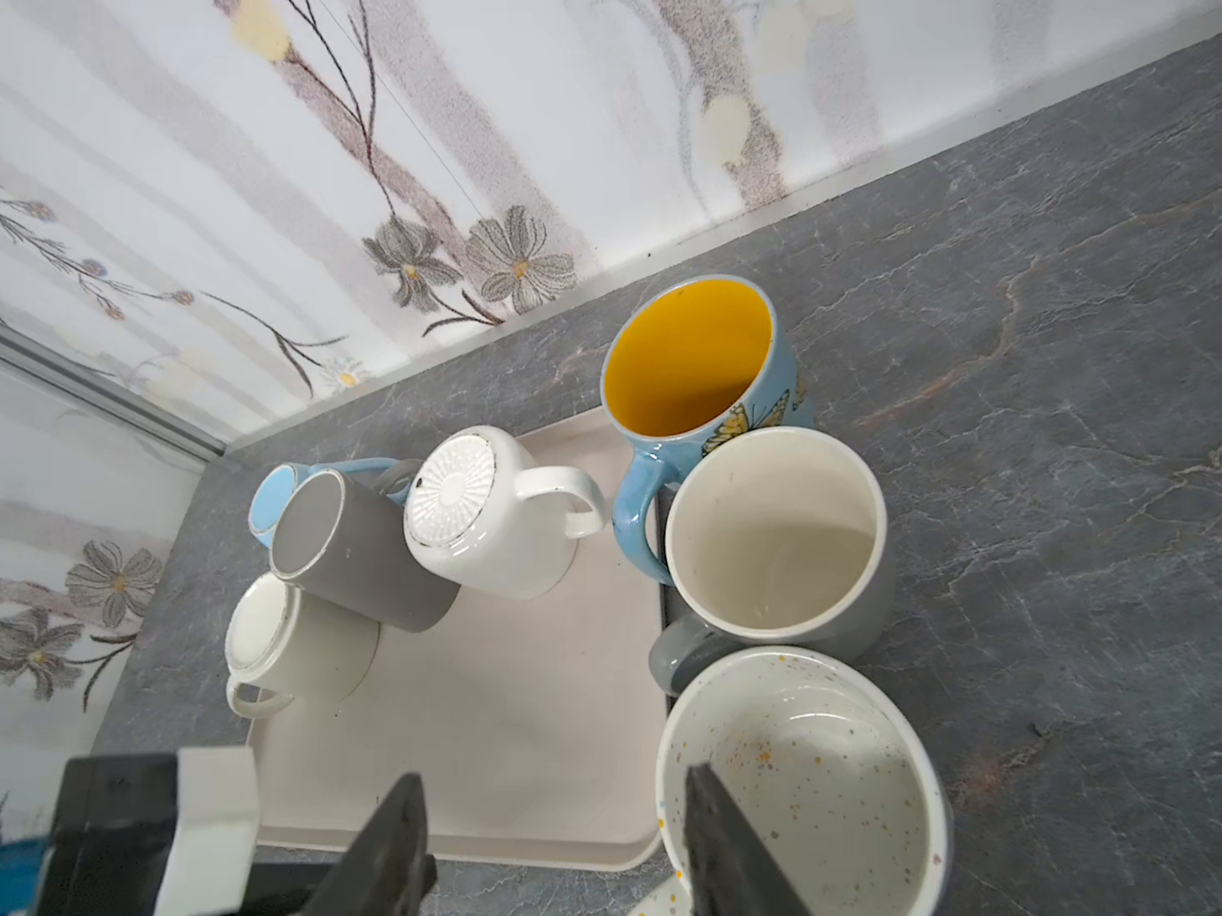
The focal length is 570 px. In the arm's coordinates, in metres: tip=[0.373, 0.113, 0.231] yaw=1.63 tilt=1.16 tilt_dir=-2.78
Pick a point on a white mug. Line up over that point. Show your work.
White mug: at (301, 646)
Going straight down, the gripper lands at: (832, 856)
Offset right in the image ≈ -0.313 m
Offset up in the image ≈ 0.127 m
Image right, in the arm's axes = (cos(yaw), sin(yaw)) = (cos(1.63), sin(1.63)) = (-0.059, 0.998)
Image up, in the arm's axes = (-sin(yaw), cos(yaw)) = (-0.998, -0.059)
Move = offset right × image right + offset up × image up = -0.313 × (-0.059, 0.998) + 0.127 × (-0.998, -0.059) = (-0.108, -0.320) m
Target = tip + move = (0.373, 0.113) + (-0.108, -0.320) = (0.265, -0.207) m
Length of the move = √((-0.108)² + (-0.320)²) = 0.338 m
Already lined up (within 0.02 m)? 0.338 ≥ 0.02, so no
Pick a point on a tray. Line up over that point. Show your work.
Tray: at (513, 702)
Going straight down, the gripper lands at: (832, 856)
Offset right in the image ≈ -0.170 m
Offset up in the image ≈ 0.083 m
Image right, in the arm's axes = (cos(yaw), sin(yaw)) = (cos(1.63), sin(1.63)) = (-0.059, 0.998)
Image up, in the arm's axes = (-sin(yaw), cos(yaw)) = (-0.998, -0.059)
Move = offset right × image right + offset up × image up = -0.170 × (-0.059, 0.998) + 0.083 × (-0.998, -0.059) = (-0.073, -0.175) m
Target = tip + move = (0.373, 0.113) + (-0.073, -0.175) = (0.300, -0.062) m
Length of the move = √((-0.073)² + (-0.175)²) = 0.190 m
Already lined up (within 0.02 m)? 0.190 ≥ 0.02, so no
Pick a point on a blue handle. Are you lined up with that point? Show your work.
Blue handle: at (653, 472)
Going straight down, the gripper lands at: (832, 856)
Offset right in the image ≈ -0.018 m
Offset up in the image ≈ 0.134 m
Image right, in the arm's axes = (cos(yaw), sin(yaw)) = (cos(1.63), sin(1.63)) = (-0.059, 0.998)
Image up, in the arm's axes = (-sin(yaw), cos(yaw)) = (-0.998, -0.059)
Move = offset right × image right + offset up × image up = -0.018 × (-0.059, 0.998) + 0.134 × (-0.998, -0.059) = (-0.133, -0.026) m
Target = tip + move = (0.373, 0.113) + (-0.133, -0.026) = (0.240, 0.087) m
Length of the move = √((-0.133)² + (-0.026)²) = 0.136 m
Lined up (within 0.02 m)? 0.136 ≥ 0.02, so no
